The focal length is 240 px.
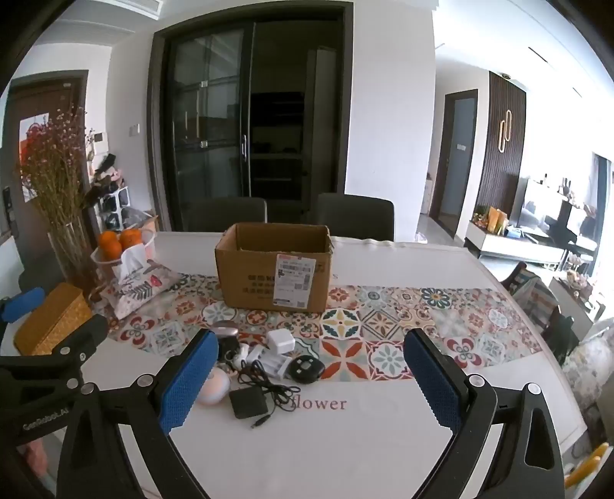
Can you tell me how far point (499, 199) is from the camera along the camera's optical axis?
219.8cm

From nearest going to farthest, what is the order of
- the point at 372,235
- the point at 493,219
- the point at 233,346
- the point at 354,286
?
the point at 233,346 → the point at 354,286 → the point at 372,235 → the point at 493,219

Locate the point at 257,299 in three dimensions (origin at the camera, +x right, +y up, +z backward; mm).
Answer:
(-115, -75, -503)

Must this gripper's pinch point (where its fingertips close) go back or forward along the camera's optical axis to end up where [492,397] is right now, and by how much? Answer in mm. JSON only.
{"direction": "back", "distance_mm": 75}

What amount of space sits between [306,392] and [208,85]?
6.484 ft

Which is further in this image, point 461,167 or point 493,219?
point 461,167

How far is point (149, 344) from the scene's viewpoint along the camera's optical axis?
40.1cm

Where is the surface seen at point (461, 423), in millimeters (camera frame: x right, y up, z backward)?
(48, -51, -51)

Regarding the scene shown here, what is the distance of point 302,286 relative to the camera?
0.481 m

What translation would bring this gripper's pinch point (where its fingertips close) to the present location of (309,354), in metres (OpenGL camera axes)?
(-0.003, -0.135, -0.298)

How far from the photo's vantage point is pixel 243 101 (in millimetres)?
1363

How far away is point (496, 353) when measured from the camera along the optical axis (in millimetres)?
397

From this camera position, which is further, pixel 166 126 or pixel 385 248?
pixel 166 126

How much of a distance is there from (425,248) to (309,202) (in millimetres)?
1229

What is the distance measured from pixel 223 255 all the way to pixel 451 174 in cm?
396.3

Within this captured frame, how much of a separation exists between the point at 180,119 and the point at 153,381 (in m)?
2.053

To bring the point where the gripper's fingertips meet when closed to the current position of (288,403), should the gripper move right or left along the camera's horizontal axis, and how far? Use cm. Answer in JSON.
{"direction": "left", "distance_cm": 3.7}

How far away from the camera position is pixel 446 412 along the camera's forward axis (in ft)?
0.209

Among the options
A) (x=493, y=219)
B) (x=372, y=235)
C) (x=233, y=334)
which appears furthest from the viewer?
(x=493, y=219)

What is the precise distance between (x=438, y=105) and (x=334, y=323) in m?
4.043

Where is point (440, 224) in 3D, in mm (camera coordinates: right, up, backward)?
(2059, 629, -3315)

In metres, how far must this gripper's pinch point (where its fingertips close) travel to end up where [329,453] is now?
0.274

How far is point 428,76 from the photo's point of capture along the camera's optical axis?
111.3 cm

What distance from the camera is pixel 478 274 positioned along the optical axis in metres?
0.690

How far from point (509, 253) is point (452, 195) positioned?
1.489 meters

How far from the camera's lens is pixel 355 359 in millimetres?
420

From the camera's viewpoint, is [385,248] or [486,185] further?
[486,185]
